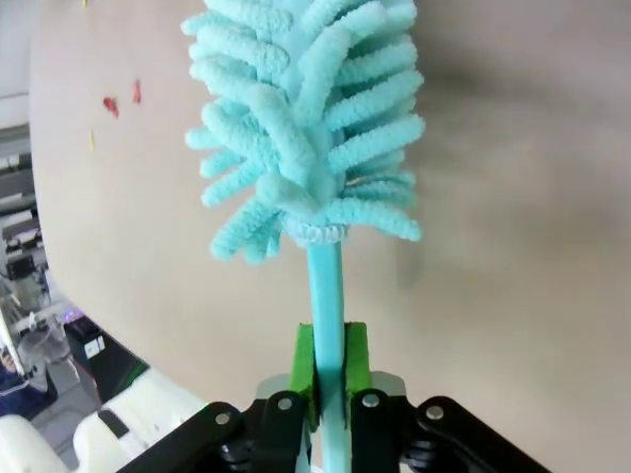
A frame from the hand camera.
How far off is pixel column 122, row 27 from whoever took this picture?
Roughly 0.285 m

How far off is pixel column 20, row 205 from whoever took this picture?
Roughly 1.400 m

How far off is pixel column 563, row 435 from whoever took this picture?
Roughly 0.194 m

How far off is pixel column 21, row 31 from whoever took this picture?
Roughly 1.509 m

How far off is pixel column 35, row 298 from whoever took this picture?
Roughly 1.693 m

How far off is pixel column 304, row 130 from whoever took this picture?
Roughly 0.088 m

